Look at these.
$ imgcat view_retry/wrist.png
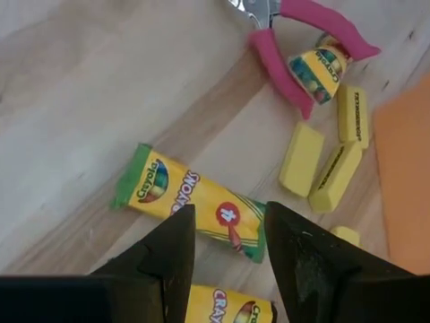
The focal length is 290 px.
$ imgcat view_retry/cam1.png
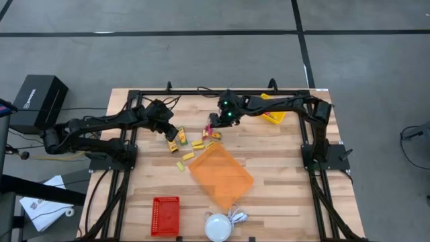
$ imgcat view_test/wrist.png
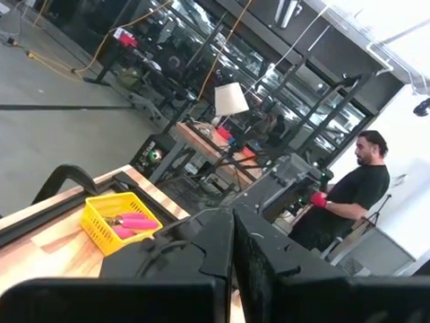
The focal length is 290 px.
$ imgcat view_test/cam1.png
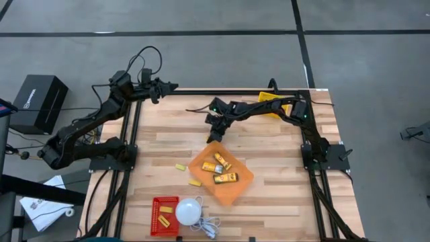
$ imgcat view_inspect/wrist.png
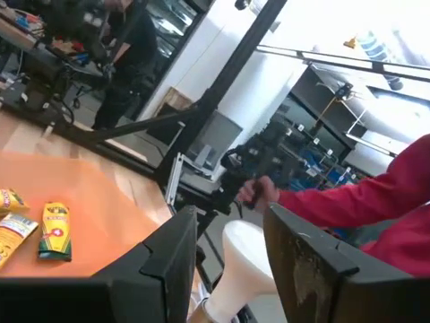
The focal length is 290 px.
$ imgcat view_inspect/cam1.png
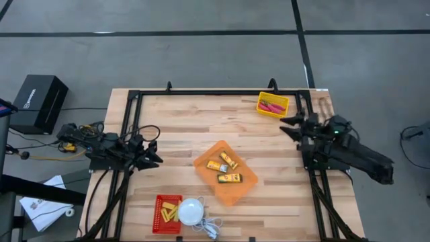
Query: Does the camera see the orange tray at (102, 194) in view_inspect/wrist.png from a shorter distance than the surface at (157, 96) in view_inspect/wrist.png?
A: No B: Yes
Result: B
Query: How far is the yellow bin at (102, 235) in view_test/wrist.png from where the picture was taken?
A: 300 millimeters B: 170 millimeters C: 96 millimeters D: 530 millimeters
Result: D
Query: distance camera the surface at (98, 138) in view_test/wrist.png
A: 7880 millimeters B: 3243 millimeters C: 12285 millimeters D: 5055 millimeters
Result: B
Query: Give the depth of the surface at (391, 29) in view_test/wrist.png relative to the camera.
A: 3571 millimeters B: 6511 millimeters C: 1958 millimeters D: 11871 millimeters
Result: A
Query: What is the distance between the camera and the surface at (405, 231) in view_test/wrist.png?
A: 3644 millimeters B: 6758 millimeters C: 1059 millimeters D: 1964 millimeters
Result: A
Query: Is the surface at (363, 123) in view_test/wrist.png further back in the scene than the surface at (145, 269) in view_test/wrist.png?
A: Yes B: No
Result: A
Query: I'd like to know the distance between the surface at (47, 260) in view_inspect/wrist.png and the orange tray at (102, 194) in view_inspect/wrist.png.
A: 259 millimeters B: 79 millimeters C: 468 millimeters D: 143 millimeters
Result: D
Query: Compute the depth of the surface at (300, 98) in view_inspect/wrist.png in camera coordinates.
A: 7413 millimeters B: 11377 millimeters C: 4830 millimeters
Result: C
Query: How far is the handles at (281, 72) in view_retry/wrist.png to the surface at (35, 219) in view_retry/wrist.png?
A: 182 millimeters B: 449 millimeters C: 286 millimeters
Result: A
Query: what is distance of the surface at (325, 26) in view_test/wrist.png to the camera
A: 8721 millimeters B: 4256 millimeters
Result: B
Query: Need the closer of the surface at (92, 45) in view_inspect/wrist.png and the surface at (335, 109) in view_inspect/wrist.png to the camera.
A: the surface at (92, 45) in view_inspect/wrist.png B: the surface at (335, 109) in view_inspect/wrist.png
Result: A
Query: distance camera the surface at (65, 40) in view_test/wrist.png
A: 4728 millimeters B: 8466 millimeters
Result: A
